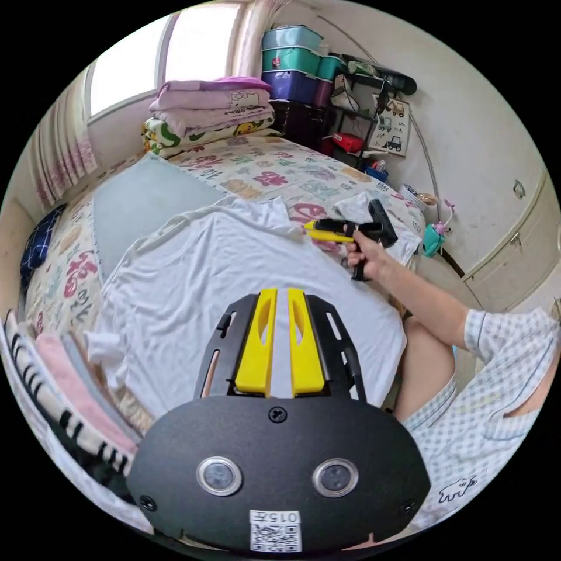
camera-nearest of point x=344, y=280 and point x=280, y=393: Point x=280, y=393.
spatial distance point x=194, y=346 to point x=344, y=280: 18.2 inches.
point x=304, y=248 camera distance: 20.8 inches.
